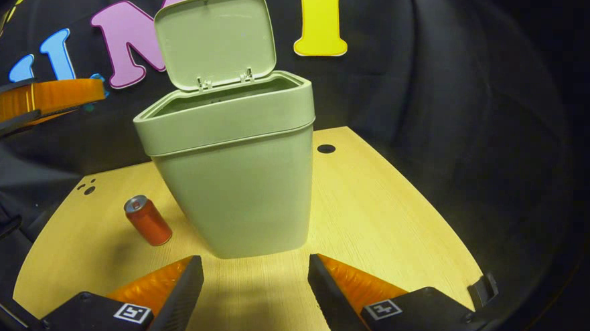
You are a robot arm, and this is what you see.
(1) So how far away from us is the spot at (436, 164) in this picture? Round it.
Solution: It's 63 centimetres away.
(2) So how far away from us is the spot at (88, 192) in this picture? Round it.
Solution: It's 49 centimetres away.
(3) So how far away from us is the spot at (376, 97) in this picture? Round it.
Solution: It's 64 centimetres away.
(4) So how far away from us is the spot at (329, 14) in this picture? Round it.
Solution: It's 42 centimetres away.
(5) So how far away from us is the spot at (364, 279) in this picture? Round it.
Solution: It's 11 centimetres away.
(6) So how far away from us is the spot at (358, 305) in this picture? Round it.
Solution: It's 8 centimetres away.
